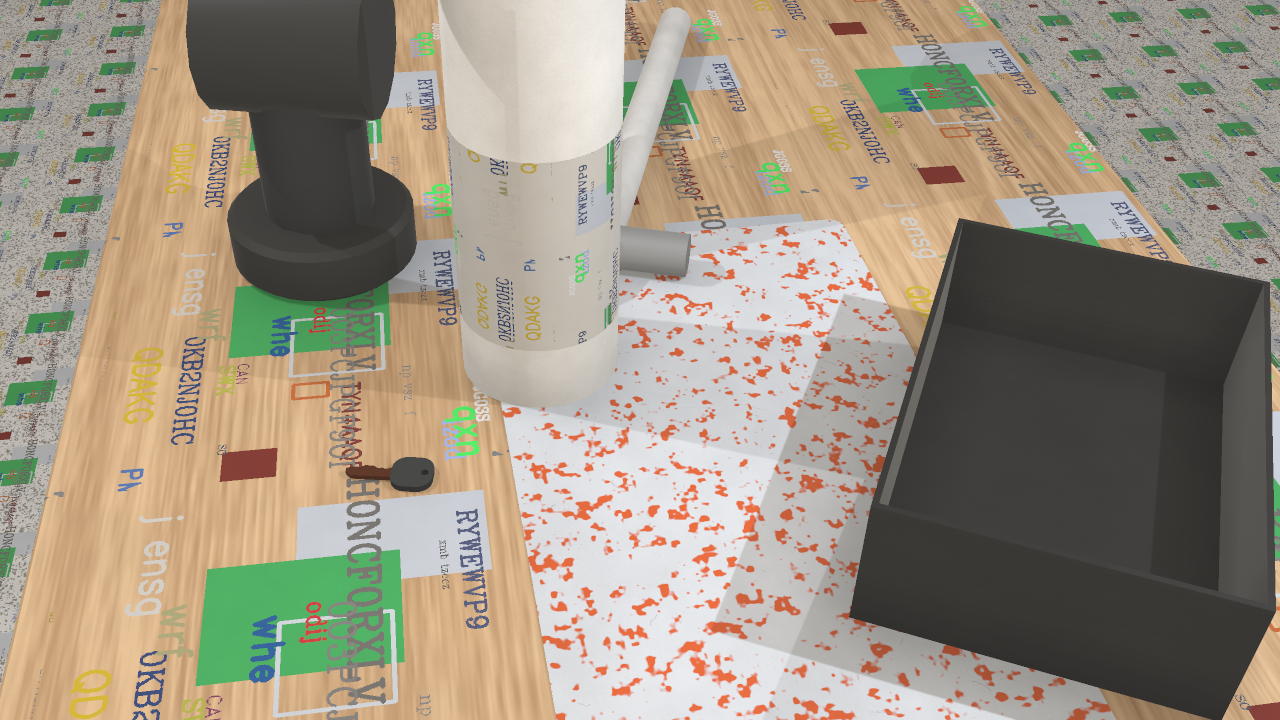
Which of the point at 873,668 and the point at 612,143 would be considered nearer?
the point at 873,668

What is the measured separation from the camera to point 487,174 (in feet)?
2.139

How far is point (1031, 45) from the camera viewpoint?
3.047 meters

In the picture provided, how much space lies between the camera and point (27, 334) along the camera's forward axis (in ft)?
7.078

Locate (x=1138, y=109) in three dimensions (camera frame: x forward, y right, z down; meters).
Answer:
(2.832, 1.043, -0.524)

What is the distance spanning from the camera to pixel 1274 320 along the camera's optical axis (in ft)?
7.478

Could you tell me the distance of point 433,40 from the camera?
1076 millimetres

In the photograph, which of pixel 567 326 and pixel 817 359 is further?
pixel 817 359

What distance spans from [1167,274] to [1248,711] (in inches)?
9.67

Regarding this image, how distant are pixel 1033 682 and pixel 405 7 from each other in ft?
2.523

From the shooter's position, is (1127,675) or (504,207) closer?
(1127,675)

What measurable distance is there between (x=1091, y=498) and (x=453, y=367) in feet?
1.152

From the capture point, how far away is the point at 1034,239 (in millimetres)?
752

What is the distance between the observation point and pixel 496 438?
0.722 m

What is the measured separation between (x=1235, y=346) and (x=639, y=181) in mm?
377

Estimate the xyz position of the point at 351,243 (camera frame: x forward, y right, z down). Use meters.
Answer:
(0.797, -0.170, -0.069)

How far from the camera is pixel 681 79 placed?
1.038m
